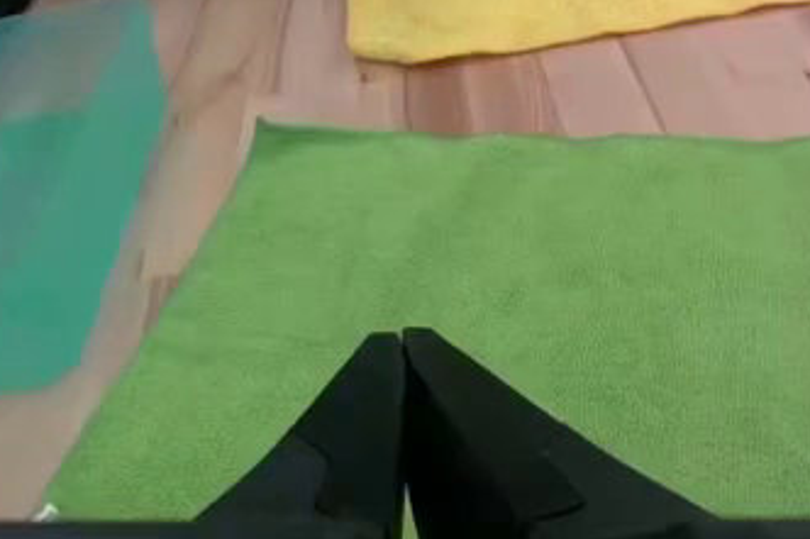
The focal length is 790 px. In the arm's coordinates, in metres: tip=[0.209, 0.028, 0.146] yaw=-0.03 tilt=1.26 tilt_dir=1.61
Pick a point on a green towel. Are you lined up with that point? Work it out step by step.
Green towel: at (794, 313)
Going straight down, the gripper lands: below the picture
Gap right in the picture ≈ 0.130 m
Gap up in the picture ≈ 0.129 m
Picture right, in the arm's axes = (cos(yaw), sin(yaw)) = (cos(-0.03), sin(-0.03)) = (1.000, -0.030)
Picture up, in the arm's axes = (-sin(yaw), cos(yaw)) = (0.030, 1.000)
Move = gap right * picture right + gap up * picture up = 0.130 * (1.000, -0.030) + 0.129 * (0.030, 1.000) = (0.134, 0.125) m
Goal = tip + move = (0.209, 0.028) + (0.134, 0.125) = (0.343, 0.153) m
Length of the move = sqrt(0.134^2 + 0.125^2) = 0.183 m
Lined up (within 0.02 m)? 0.183 >= 0.02, so no
